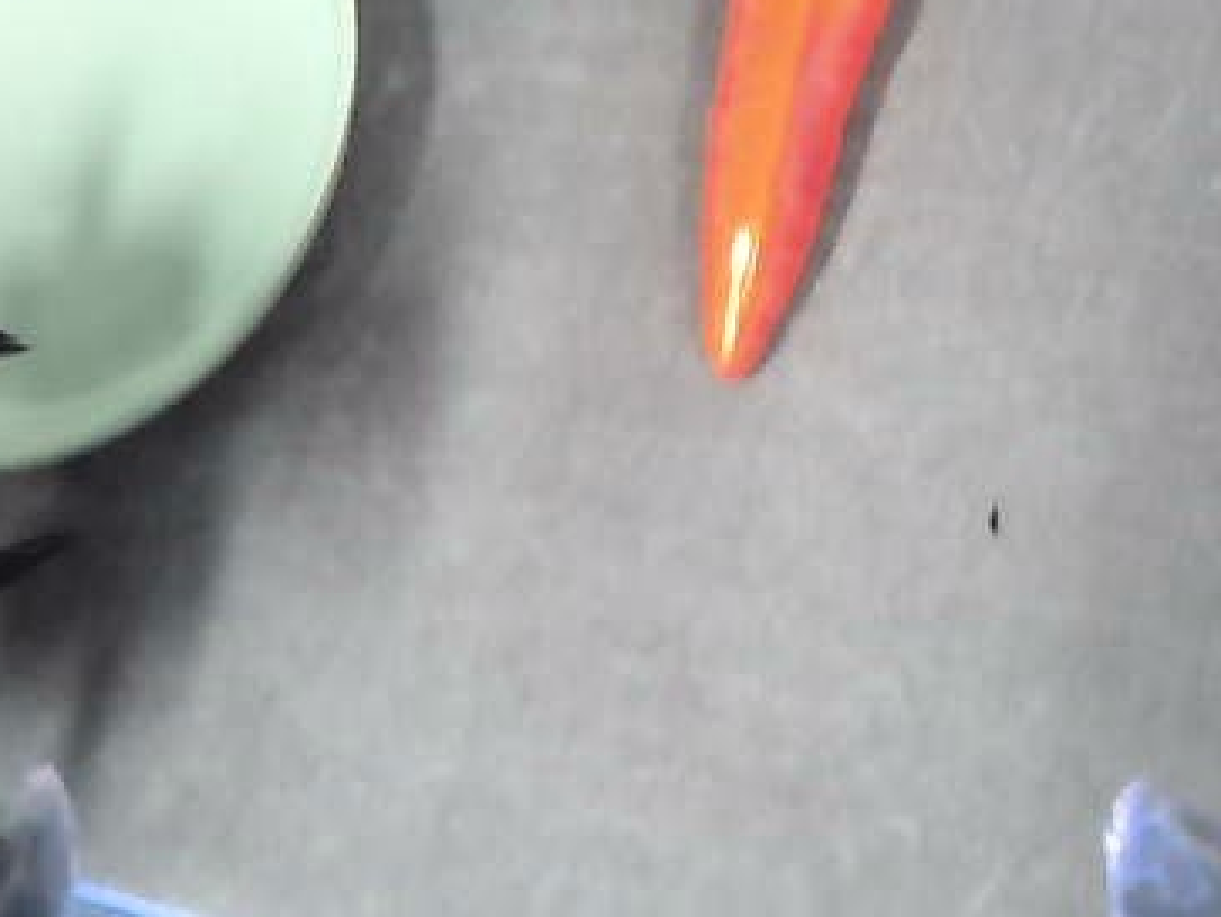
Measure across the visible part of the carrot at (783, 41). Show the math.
Actual size ≈ 3.3 cm
Edges: (725, 26), (865, 63)
Size in the image = √((865 − 725)² + (63 − 26)²) = 145 px
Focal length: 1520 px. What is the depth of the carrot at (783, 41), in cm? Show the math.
Distance from the camera = focal length × actual size ÷ size in the image = 1520 × 3.3 ÷ 145 = 34.6 cm
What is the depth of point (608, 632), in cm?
34.6
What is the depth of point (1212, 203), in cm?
33.1
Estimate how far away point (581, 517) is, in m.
0.35
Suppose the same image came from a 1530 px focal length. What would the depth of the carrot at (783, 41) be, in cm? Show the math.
Distance from the camera = focal length × actual size ÷ size in the image = 1530 × 3.3 ÷ 145 = 34.8 cm
